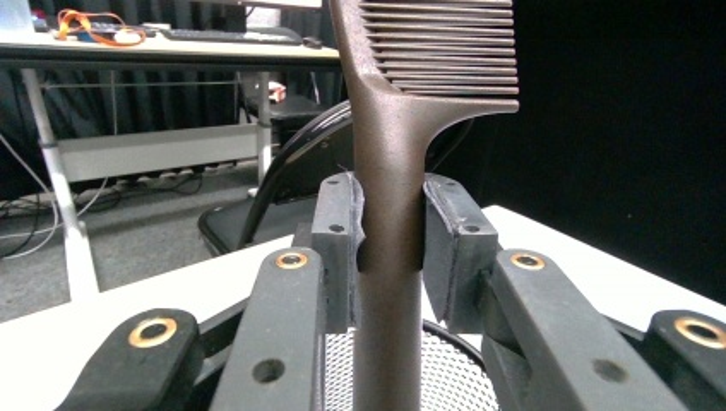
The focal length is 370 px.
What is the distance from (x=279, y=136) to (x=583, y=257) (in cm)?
201.1

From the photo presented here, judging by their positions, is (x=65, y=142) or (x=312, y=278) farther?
(x=65, y=142)

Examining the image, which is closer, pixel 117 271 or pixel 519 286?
pixel 519 286

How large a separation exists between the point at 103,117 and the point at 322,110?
0.98m

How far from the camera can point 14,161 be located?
55.27 inches

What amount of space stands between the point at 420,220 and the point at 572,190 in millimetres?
1065

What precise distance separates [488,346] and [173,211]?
5.991ft

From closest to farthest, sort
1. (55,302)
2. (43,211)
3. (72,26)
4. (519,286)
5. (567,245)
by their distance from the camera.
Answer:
(519,286), (567,245), (72,26), (55,302), (43,211)

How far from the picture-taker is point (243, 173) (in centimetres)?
212.8

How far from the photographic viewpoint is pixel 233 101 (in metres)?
1.86

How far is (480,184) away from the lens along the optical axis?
1.26m

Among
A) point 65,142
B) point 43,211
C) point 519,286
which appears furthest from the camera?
point 43,211

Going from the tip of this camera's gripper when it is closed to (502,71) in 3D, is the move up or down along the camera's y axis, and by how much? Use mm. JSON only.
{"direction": "up", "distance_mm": 40}

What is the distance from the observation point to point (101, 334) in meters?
0.27

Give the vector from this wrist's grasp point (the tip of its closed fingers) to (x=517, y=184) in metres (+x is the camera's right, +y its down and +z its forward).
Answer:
(0.466, -0.069, 1.030)

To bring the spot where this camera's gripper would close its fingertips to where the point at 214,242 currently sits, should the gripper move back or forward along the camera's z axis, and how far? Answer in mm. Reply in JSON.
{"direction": "forward", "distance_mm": 662}

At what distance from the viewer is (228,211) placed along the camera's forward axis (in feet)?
2.82

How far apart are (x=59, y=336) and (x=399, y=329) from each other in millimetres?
286

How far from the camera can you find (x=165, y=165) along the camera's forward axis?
149.1 cm

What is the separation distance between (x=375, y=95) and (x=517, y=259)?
54 millimetres

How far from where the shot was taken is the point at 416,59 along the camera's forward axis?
0.336 feet

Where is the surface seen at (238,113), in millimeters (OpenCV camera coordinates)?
(-639, -473, 1906)

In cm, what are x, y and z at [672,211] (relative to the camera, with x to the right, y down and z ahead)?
(69.9, 1.3, 83.4)

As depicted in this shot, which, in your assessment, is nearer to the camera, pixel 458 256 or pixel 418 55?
pixel 458 256

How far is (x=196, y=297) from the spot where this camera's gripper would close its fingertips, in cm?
26.2

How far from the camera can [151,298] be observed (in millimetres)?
308

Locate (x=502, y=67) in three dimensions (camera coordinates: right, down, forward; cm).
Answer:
(3.9, -3.9, 10.5)
